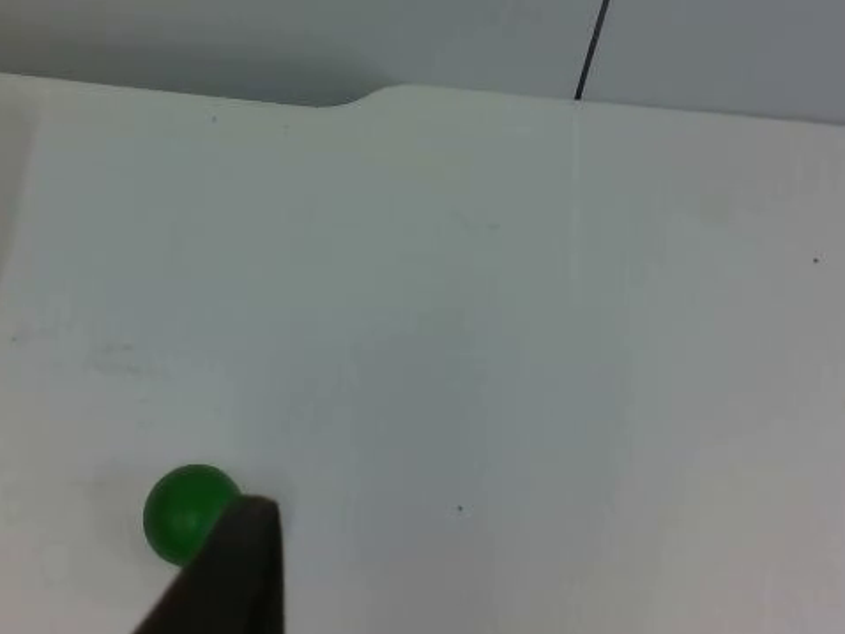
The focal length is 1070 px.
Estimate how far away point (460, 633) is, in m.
0.471
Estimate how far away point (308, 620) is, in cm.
47.2
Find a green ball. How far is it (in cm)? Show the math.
Position in the image: (188, 498)
Edge pixels: (153, 549), (213, 468)
Span in the image = √((213 - 153)² + (549 - 468)²) = 101 px
Real span ≈ 4.3 cm
Depth = focal length · real span / span in the image = 1070 · 4.3 / 101 = 45.6 cm
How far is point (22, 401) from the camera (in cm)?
53.7
